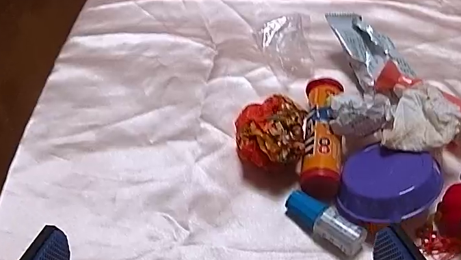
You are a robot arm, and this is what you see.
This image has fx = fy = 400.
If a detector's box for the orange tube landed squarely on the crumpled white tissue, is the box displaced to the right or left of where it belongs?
right
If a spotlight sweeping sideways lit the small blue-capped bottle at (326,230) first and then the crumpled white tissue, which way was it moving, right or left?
right
